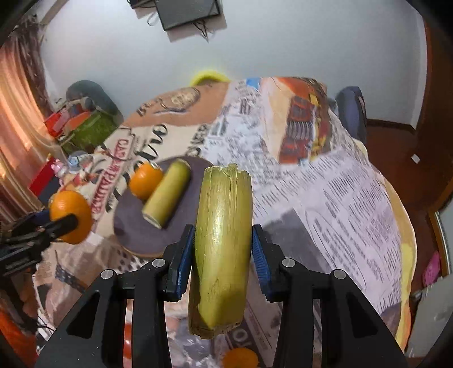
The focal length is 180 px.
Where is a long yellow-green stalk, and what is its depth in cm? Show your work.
Pixel: (224, 219)
Opposite edges: (194, 248), (250, 254)
Size in the image = sqrt((250 - 194)^2 + (254 - 248)^2) = 56 px
True size: about 3.3 cm
Depth = focal length * true size / size in the image = 180 * 3.3 / 56 = 10.6 cm
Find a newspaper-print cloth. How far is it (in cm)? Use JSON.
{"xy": [321, 202], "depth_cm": 21.2}
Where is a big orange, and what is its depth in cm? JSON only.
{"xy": [148, 175], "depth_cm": 25.7}
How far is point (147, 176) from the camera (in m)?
0.26
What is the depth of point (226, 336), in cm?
13.7
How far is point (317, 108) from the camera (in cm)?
36.7
